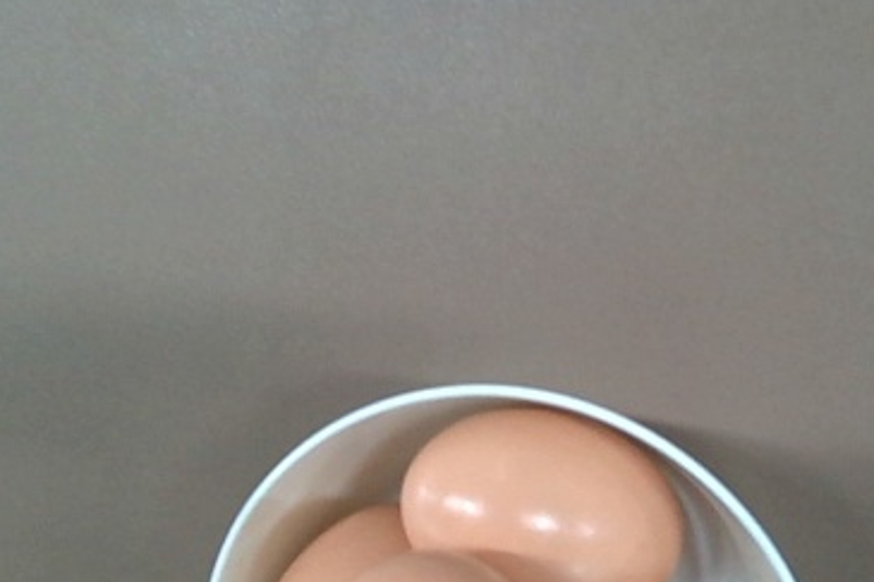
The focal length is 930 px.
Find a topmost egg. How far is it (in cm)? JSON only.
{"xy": [566, 506], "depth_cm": 16.0}
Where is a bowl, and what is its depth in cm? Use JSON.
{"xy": [736, 580], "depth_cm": 18.2}
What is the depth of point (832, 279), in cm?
19.1
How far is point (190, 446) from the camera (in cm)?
23.1
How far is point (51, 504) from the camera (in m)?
0.24
